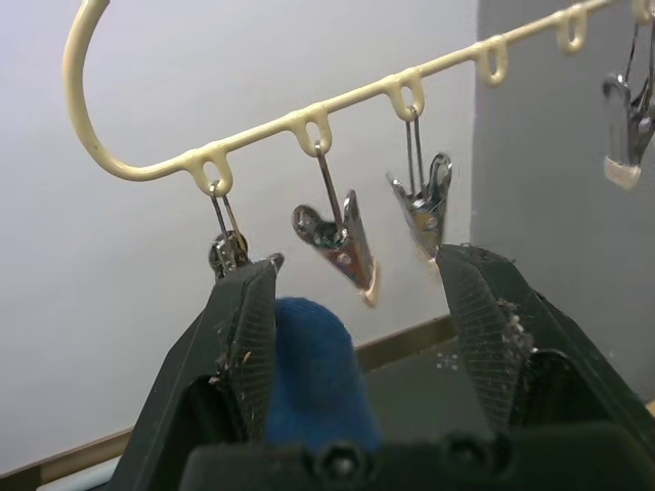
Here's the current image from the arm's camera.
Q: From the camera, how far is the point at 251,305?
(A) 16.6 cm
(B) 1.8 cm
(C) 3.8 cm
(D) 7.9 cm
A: (D)
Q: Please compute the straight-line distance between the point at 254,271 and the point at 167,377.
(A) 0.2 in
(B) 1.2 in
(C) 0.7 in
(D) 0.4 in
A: (B)
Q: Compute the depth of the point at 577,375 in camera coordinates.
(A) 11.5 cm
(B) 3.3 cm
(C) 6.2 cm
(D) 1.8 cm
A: (C)
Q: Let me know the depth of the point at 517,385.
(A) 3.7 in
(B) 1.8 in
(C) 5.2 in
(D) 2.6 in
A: (D)
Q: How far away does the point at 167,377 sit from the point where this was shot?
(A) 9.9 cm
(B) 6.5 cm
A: (B)
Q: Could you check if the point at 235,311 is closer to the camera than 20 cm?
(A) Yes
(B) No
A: (A)
